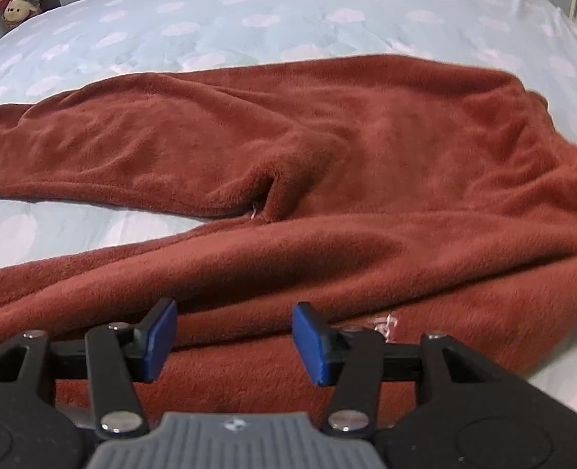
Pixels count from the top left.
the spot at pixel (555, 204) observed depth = 0.243 m
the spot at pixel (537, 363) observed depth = 0.211 m
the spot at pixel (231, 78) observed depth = 0.445 m
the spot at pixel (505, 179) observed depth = 0.287 m
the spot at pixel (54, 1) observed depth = 1.654 m
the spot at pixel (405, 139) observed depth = 0.343 m
